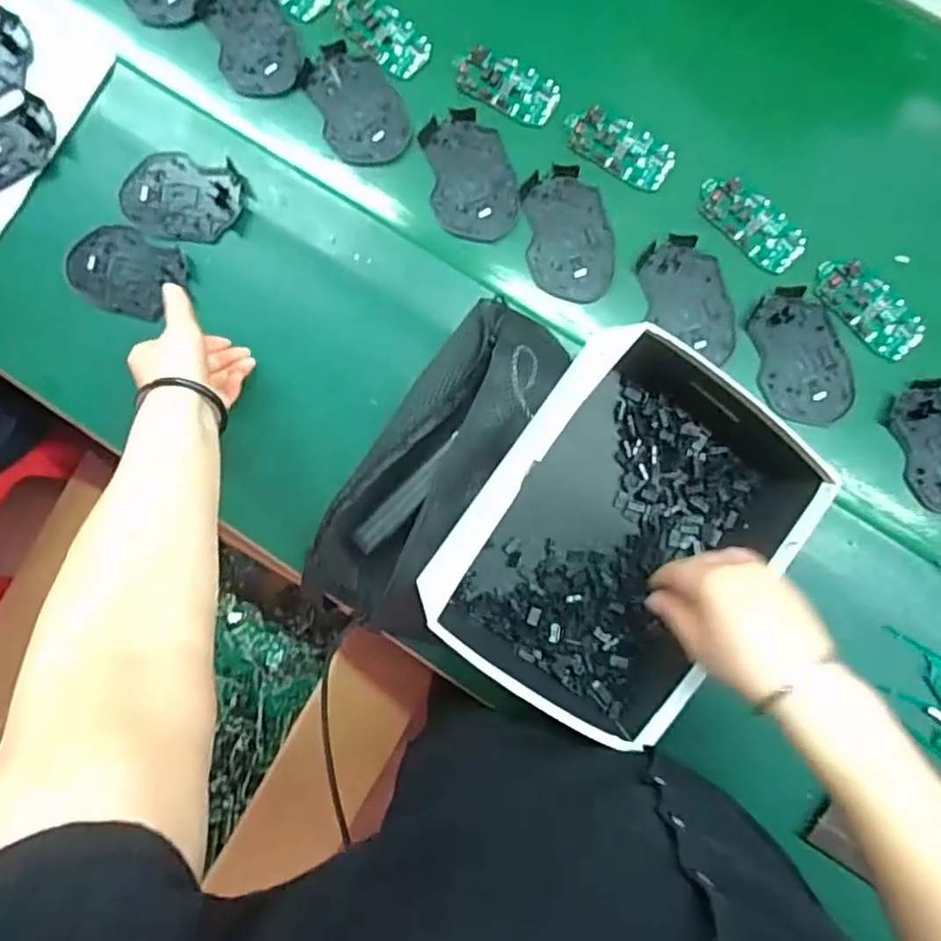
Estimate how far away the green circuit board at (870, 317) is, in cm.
53.5
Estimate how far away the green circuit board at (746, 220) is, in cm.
54.6
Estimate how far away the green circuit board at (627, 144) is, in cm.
55.6
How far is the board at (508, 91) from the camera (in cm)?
56.6
